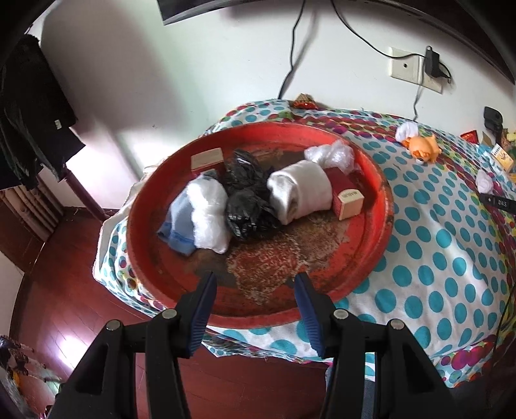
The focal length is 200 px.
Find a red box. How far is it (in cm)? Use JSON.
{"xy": [347, 196], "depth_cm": 19.4}
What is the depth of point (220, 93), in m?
0.468
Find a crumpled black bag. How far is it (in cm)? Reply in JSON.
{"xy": [248, 200], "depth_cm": 19.8}
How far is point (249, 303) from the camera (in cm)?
17.1
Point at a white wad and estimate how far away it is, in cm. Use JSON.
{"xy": [210, 216], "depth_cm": 19.3}
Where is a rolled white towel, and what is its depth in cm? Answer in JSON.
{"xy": [299, 193], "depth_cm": 19.3}
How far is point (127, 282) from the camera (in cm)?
35.3
